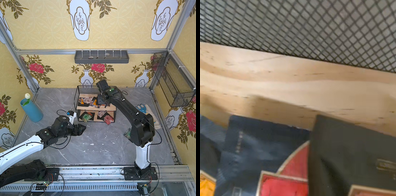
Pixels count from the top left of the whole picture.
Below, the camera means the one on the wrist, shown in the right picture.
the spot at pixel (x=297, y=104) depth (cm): 12
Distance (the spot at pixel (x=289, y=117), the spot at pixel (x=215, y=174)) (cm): 4
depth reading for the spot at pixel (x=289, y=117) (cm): 12
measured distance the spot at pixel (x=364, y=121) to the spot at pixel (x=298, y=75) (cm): 4
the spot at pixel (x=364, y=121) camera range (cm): 12
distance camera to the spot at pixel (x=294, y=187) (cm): 11
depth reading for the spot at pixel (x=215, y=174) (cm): 12
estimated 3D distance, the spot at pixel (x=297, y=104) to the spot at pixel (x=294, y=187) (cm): 4
